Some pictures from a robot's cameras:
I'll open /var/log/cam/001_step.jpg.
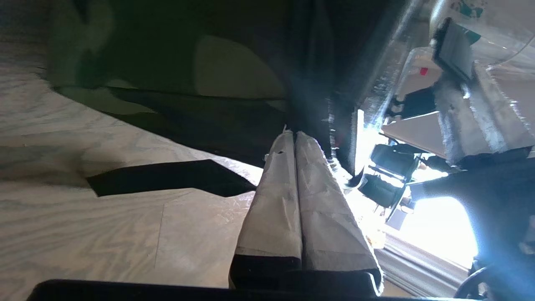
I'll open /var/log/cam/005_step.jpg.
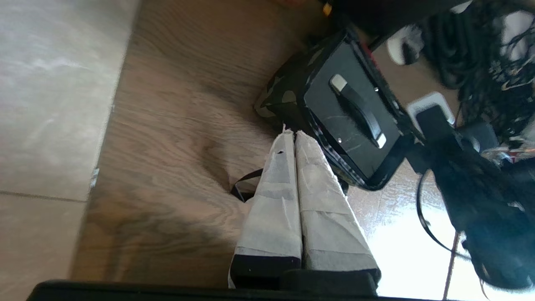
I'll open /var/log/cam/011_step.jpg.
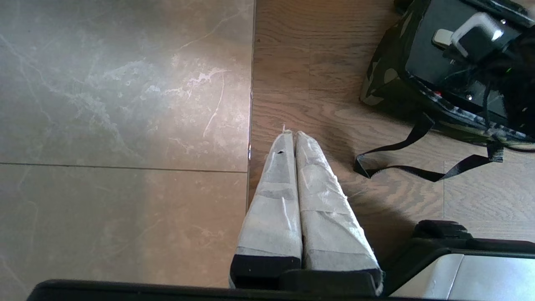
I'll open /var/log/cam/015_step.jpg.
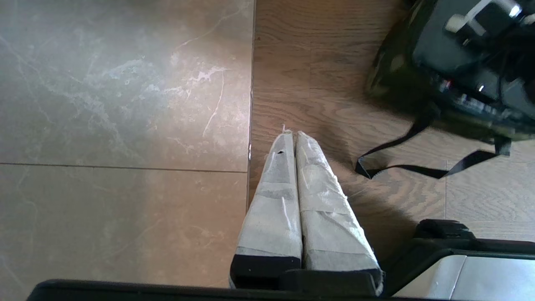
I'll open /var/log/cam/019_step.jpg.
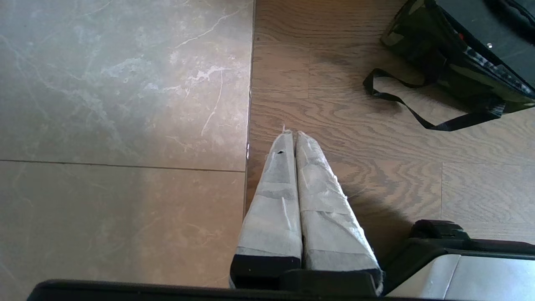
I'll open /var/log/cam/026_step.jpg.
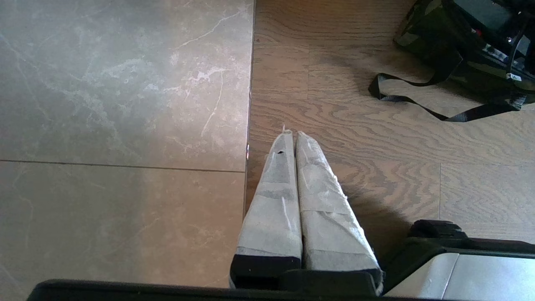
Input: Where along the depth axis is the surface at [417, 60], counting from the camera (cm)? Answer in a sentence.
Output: The surface at [417, 60] has a depth from the camera of 62.4 cm.
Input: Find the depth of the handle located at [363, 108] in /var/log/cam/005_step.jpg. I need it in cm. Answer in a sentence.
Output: The scene depth at the handle located at [363, 108] in /var/log/cam/005_step.jpg is 54.0 cm.
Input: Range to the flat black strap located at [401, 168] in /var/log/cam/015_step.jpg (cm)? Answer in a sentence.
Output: Relative to the camera, the flat black strap located at [401, 168] in /var/log/cam/015_step.jpg sits at a depth of 60.3 cm.
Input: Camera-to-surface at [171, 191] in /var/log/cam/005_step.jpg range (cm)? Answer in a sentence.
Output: Looking through the camera, the surface at [171, 191] in /var/log/cam/005_step.jpg is about 54.9 cm away.
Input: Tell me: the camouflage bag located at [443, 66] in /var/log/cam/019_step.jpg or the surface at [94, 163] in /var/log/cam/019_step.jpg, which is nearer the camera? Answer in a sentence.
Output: Comparing the camouflage bag located at [443, 66] in /var/log/cam/019_step.jpg and the surface at [94, 163] in /var/log/cam/019_step.jpg, the smaller distance from the camera belongs to the camouflage bag located at [443, 66] in /var/log/cam/019_step.jpg.
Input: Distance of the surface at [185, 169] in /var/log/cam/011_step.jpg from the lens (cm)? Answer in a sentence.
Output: The surface at [185, 169] in /var/log/cam/011_step.jpg appears at a camera distance of 60.2 cm.
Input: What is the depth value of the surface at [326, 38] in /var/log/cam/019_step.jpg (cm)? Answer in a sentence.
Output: Along the camera's viewing axis, the surface at [326, 38] in /var/log/cam/019_step.jpg is 62.3 cm out.
